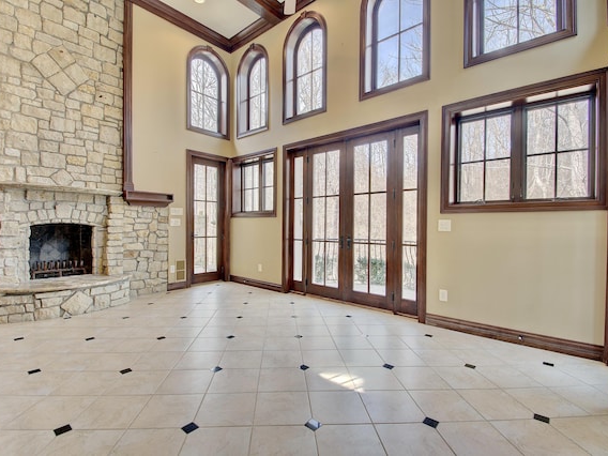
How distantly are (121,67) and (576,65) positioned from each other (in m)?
5.92

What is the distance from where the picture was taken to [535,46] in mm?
3097

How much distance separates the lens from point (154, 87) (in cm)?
516

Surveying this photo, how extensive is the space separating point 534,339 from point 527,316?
229 millimetres

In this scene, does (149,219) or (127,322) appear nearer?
(127,322)

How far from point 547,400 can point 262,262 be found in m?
4.34

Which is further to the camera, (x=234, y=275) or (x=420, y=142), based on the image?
(x=234, y=275)

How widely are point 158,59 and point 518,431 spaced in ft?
21.5

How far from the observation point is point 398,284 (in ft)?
13.7

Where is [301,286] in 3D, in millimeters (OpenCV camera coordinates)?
(-56, 1025, 5317)

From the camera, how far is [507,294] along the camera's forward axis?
326 cm

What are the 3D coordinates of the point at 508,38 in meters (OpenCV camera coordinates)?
(2.20, -2.04, 3.34)

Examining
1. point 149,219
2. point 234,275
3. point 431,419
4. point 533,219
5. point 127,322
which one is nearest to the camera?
point 431,419

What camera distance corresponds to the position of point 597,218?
9.31 feet

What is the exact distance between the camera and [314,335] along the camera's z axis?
133 inches

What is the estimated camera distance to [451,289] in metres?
3.63

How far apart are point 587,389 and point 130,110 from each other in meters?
6.40

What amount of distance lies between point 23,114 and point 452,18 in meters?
5.57

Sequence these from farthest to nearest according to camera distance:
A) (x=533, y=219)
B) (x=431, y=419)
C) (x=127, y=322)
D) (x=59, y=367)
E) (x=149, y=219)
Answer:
(x=149, y=219) → (x=127, y=322) → (x=533, y=219) → (x=59, y=367) → (x=431, y=419)

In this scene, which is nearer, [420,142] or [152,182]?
[420,142]

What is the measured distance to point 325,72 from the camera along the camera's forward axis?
4.79 m

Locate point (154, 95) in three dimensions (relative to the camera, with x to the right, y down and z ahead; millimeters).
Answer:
(-2596, -2289, 5170)

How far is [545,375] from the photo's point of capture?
2.57 m
